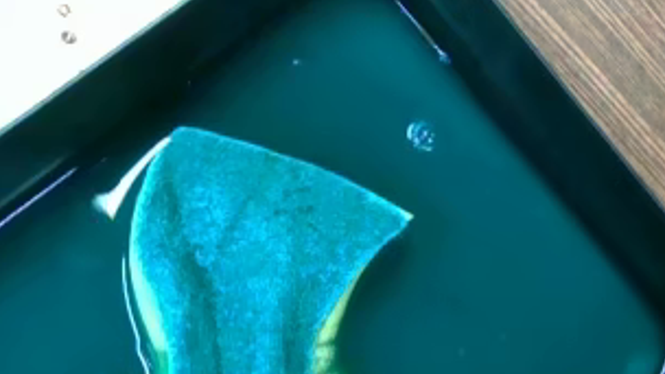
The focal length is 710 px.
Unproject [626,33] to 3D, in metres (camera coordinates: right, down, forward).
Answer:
(0.108, -0.057, 0.251)

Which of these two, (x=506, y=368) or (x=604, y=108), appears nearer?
(x=506, y=368)

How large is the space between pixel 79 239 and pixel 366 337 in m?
0.09

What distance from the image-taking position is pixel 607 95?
0.24 metres

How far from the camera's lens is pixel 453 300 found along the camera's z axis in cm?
22.2

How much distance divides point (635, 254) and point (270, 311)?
4.69 inches

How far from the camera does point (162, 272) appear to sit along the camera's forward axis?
0.18 metres

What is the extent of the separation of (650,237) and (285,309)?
113 mm

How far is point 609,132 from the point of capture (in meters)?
0.24

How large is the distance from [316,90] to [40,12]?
80 millimetres

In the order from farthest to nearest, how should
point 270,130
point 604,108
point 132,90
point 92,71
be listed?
point 604,108 > point 270,130 > point 132,90 > point 92,71

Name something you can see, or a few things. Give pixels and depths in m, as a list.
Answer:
- sponge (254, 364): 0.182 m

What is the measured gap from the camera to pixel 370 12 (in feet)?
0.77

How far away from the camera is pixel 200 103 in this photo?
0.727 feet

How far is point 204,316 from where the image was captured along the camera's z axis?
18.4 centimetres

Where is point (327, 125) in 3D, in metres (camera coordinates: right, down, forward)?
(-0.001, -0.019, 0.226)

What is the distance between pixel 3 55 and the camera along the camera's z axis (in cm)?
22.2

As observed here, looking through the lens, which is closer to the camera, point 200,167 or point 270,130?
point 200,167
